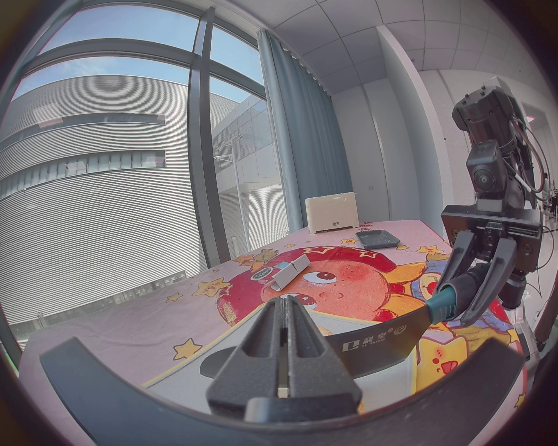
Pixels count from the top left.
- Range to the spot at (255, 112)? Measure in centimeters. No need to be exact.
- 108 cm
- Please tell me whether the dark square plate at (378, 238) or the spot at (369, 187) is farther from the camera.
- the spot at (369, 187)
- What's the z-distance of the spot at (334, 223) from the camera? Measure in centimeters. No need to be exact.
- 64 cm
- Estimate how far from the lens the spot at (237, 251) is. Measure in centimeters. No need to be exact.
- 91 cm
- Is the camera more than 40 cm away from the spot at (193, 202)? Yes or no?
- yes
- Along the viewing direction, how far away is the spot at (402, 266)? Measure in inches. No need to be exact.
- 9 in
